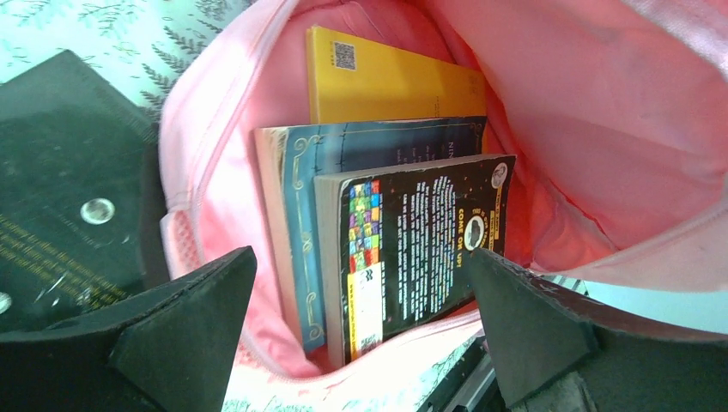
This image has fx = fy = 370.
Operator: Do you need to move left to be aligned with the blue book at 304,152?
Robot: yes
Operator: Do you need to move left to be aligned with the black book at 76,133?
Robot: yes
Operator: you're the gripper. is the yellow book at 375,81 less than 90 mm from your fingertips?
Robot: no
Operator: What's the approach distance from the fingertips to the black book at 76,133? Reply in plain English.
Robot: Something like 81 mm.
